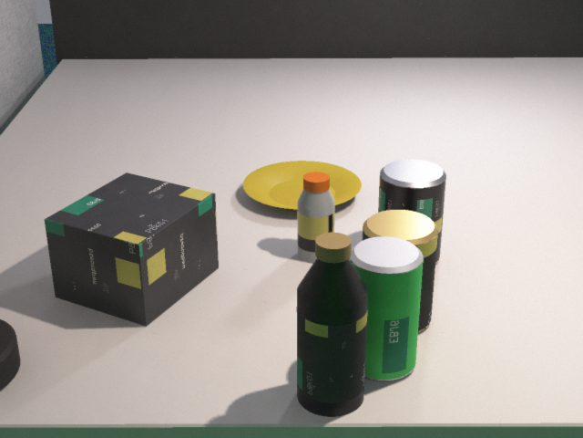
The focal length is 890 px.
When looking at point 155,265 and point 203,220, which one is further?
point 203,220

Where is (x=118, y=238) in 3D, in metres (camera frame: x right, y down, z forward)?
(-0.171, 0.019, 0.884)

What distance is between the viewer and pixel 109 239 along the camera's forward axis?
0.889 m

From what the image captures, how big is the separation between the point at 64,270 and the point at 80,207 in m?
0.069

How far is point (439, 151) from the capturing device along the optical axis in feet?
4.386

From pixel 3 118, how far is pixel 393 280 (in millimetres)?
1010

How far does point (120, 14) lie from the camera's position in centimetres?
174.4

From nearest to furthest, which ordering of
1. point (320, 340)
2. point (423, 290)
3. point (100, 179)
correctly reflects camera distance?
point (320, 340), point (423, 290), point (100, 179)

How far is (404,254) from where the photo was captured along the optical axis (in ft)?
2.617

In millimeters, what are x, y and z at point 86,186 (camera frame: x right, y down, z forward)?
(-284, -45, 1229)

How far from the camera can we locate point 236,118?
1473mm

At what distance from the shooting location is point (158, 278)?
0.915 metres

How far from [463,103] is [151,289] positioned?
0.810m

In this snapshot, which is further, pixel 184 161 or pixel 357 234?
pixel 184 161

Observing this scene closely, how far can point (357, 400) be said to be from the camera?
790 millimetres

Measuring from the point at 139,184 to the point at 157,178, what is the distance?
254mm

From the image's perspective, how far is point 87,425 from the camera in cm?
77.7

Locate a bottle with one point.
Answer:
[332,330]
